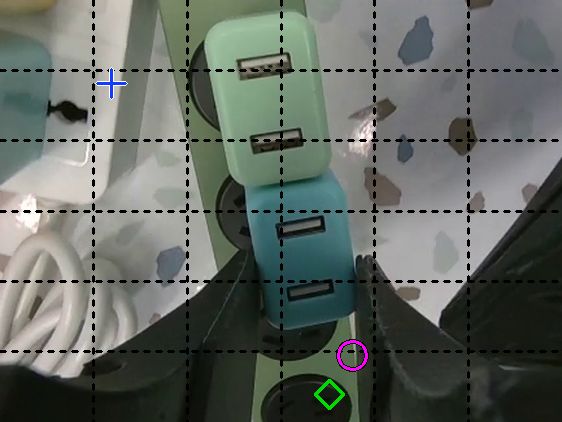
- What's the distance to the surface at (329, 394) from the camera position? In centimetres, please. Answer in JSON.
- {"result_cm": 20.2}
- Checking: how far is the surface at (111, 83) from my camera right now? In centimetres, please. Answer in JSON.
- {"result_cm": 16.3}
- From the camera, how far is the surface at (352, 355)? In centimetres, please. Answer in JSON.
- {"result_cm": 19.9}
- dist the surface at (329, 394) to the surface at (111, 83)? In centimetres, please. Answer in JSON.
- {"result_cm": 13.9}
